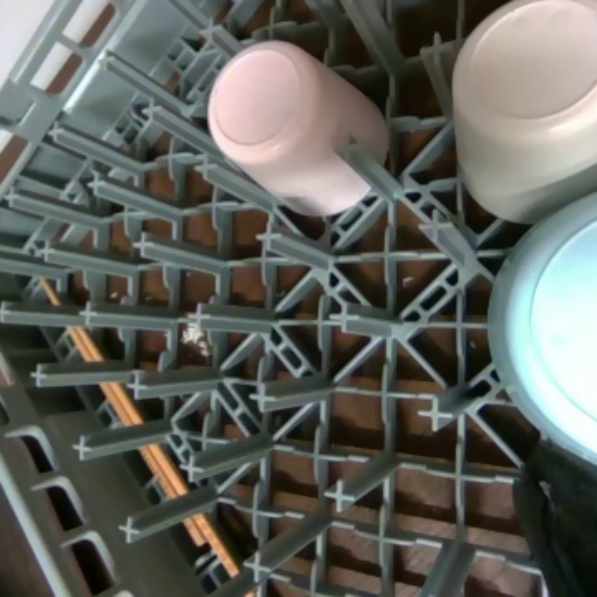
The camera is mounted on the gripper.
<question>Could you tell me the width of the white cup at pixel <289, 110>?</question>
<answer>8.3 centimeters</answer>
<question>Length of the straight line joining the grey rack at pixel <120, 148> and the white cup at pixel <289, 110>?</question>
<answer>18.4 centimeters</answer>
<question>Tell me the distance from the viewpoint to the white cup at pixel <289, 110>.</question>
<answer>23.5 centimeters</answer>
